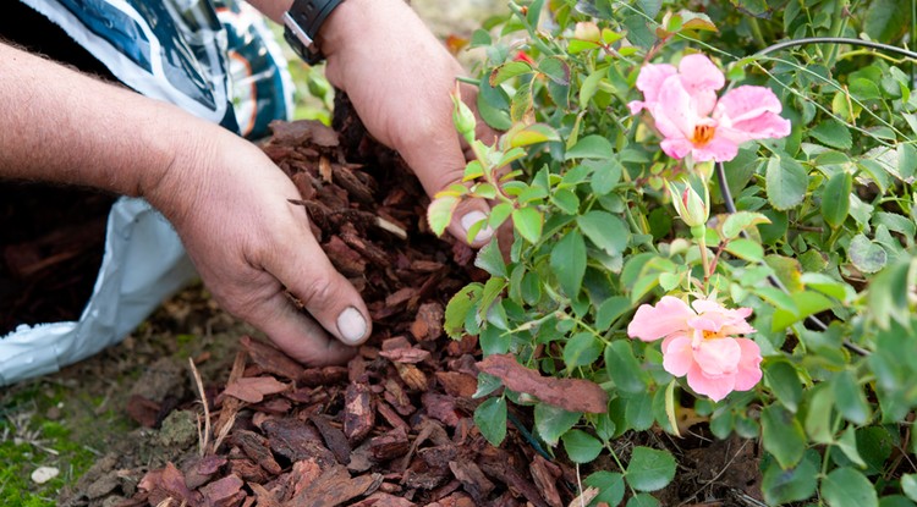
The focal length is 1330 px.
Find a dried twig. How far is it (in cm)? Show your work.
Position in the image: (206, 408)
Endpoints: (193, 359), (203, 455)
Size in pixels = sqrt((203 - 193)^2 + (455 - 359)^2) = 97 px
Physical size: about 6.5 cm
Depth = focal length * physical size / size in pixels = 1330 * 6.5 / 97 = 89.1 cm
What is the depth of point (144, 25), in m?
0.982
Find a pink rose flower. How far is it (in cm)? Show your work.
Position in the image: (704, 111)
Endpoints: (637, 88), (789, 133)
Size in pixels = sqrt((789 - 637)^2 + (133 - 88)^2) = 159 px
Physical size: about 7.9 cm
Depth = focal length * physical size / size in pixels = 1330 * 7.9 / 159 = 66.1 cm
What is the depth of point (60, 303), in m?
1.103
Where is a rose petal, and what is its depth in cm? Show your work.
Position in the image: (751, 115)
Endpoints: (717, 109), (789, 121)
Size in pixels = sqrt((789 - 717)^2 + (121 - 109)^2) = 73 px
Physical size: about 3.7 cm
Depth = focal length * physical size / size in pixels = 1330 * 3.7 / 73 = 67.4 cm
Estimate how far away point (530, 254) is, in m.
0.755
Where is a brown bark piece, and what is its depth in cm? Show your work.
Position in the image: (547, 385)
Endpoints: (478, 363), (607, 406)
Size in pixels = sqrt((607 - 478)^2 + (406 - 363)^2) = 136 px
Physical size: about 7.7 cm
Depth = focal length * physical size / size in pixels = 1330 * 7.7 / 136 = 75.3 cm
